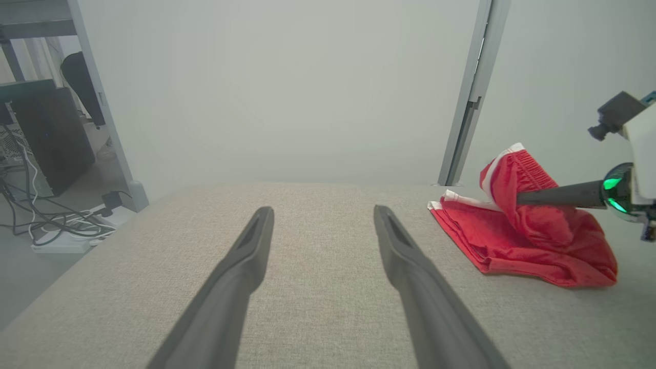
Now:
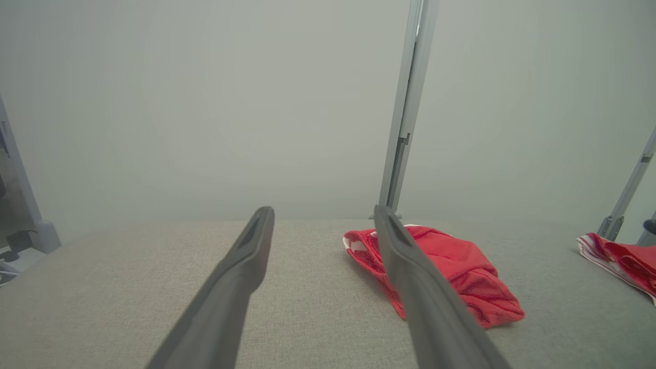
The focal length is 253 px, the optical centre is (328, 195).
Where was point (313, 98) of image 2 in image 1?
[377, 61]
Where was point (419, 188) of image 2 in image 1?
[486, 157]
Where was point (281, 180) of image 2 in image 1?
[341, 146]
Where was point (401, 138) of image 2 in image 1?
[470, 102]
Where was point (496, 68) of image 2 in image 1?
[588, 21]
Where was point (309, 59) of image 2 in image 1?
[376, 19]
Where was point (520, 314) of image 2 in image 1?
[613, 280]
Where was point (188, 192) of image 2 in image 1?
[255, 158]
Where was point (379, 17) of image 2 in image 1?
out of view
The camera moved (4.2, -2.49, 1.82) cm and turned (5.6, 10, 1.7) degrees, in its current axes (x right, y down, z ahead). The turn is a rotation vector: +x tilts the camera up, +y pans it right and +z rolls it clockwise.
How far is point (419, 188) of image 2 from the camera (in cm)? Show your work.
Match in image 1: (486, 157)
Lens distortion: small
Without the rotation = (486, 157) rotated by (-5.6, -10, -1.7) degrees = (428, 181)
Parallax in x = 428 - 419 = 9 px, too small to triangulate
Depth ≈ 84.7 cm
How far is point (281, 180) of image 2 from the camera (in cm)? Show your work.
Match in image 1: (341, 146)
Lens distortion: small
Without the rotation = (341, 146) rotated by (-5.6, -10, -1.7) degrees = (296, 171)
Parallax in x = 296 - 281 = 15 px
Pixels from centre = 296 - 328 = -32 px
Depth = (focal length · move right - pixels from centre · move ahead) / parallax = (253 · 4.2 - (-32) · 1.82) / 15 = (1062.6 - (-58.24)) / 15 = 1120.84 / 15 = 74.7 cm
